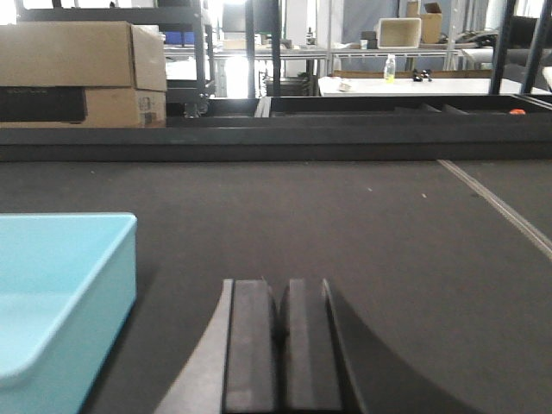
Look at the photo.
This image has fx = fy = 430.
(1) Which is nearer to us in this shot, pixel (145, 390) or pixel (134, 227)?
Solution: Pixel (145, 390).
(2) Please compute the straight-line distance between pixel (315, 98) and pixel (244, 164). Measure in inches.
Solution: Approximately 38.9 inches.
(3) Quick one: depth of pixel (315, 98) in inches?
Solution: Approximately 71.8 inches.
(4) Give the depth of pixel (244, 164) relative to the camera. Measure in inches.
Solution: Approximately 36.6 inches.
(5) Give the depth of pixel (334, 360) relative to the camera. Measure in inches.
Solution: Approximately 3.3 inches.
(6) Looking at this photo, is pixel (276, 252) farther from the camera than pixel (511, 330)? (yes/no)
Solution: Yes.
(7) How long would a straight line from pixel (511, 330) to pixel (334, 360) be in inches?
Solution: Approximately 16.8 inches.
